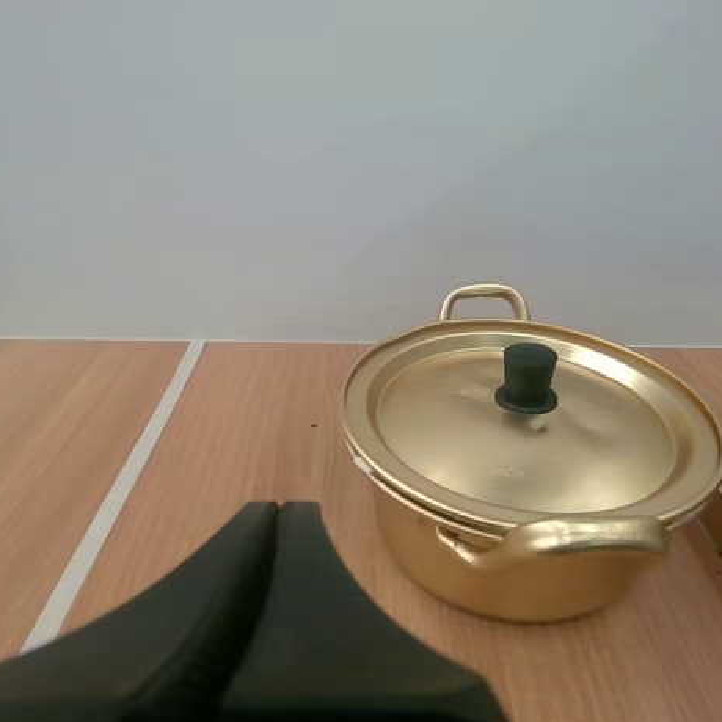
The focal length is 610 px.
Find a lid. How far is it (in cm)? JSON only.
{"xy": [581, 427], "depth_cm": 26.3}
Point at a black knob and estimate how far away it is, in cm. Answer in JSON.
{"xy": [526, 391], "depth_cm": 26.9}
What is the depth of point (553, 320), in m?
0.48
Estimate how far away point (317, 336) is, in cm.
49.9
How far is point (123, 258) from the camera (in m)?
0.47
